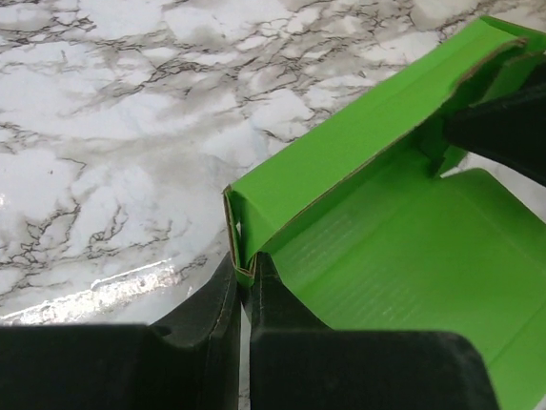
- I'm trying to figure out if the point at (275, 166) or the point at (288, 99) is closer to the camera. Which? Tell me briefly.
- The point at (275, 166) is closer.
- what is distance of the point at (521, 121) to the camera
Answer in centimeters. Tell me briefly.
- Looks like 14.5 cm.
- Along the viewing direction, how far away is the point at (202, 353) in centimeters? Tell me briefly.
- Looks like 4.7 cm.
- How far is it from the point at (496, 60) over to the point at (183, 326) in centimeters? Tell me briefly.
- approx 15.0 cm
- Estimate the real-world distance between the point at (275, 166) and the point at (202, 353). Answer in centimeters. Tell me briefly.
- About 7.7 cm.
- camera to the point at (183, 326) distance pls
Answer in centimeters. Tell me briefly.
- Around 7.6 cm.
